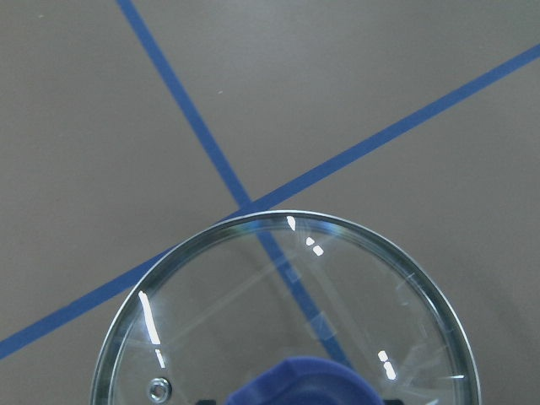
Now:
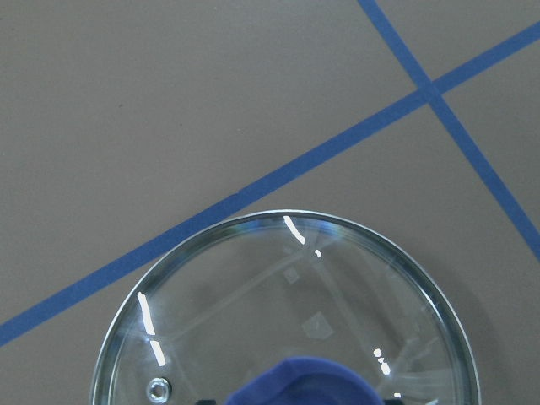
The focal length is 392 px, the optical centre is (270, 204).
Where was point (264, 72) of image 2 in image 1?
[102, 193]
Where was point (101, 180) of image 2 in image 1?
out of view
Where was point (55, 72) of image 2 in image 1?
out of view
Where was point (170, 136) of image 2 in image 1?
[11, 253]
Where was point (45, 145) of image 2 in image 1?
out of view
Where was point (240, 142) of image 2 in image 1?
[75, 258]
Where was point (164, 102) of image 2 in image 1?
[8, 221]
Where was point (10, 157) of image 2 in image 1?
out of view
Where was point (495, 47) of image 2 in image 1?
[313, 170]
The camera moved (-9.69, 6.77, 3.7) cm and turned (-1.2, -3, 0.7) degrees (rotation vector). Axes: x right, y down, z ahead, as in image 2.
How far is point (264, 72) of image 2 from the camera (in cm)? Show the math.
In image 1: (102, 193)
Lens distortion: small
With the camera's turn undone = (102, 193) rotated by (1.2, 3, -0.7) degrees = (126, 187)
Parallax in x = 126 − 264 = -138 px
Pixels from centre = 126 − 270 = -144 px
Depth = (focal length × move right − pixels from centre × move ahead) / parallax = (392 × (-9.69) − (-144) × 3.7) / (-138) = (-3798.48 − (-532.8)) / (-138) = -3265.68 / (-138) = 23.7 cm
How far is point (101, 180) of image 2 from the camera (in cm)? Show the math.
In image 1: out of view, so can't triangulate
Depth by eye ≈ 22.0 cm
